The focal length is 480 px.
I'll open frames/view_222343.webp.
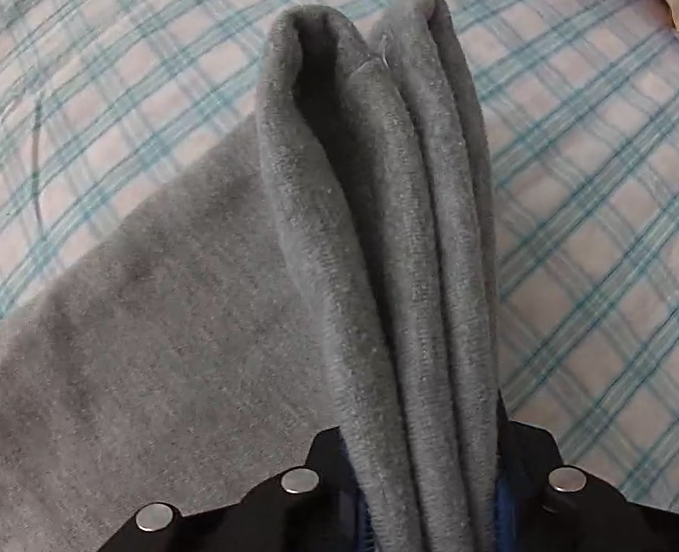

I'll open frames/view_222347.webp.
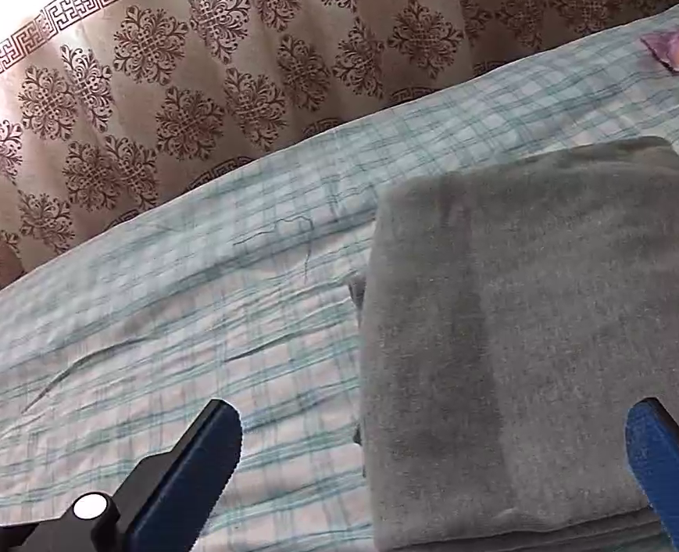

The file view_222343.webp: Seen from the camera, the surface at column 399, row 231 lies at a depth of 0.095 m.
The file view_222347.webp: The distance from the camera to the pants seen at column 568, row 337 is 0.236 m.
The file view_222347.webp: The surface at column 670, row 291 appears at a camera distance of 0.227 m.
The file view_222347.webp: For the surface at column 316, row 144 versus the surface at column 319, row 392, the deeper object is the surface at column 316, row 144.
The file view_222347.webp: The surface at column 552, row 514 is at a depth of 0.177 m.
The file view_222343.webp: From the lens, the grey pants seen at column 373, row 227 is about 0.101 m away.
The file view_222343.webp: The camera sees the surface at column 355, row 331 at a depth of 0.090 m.
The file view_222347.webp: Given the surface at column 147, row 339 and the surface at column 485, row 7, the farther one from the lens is the surface at column 485, row 7.
